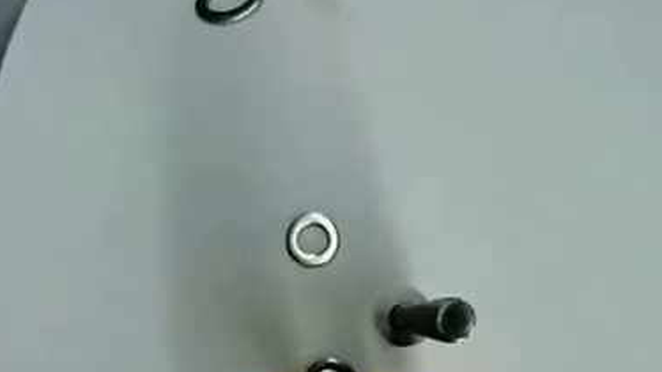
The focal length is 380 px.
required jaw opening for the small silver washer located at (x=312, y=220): 2 cm
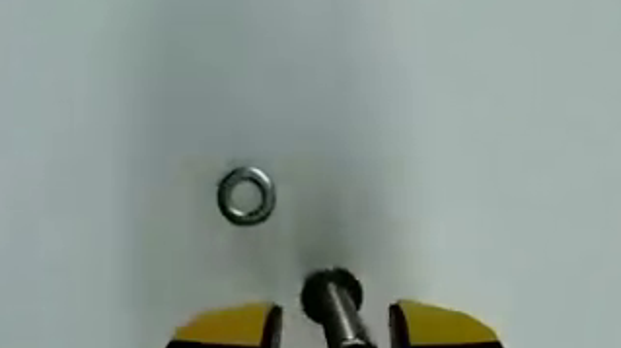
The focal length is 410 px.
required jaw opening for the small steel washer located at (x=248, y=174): 2 cm
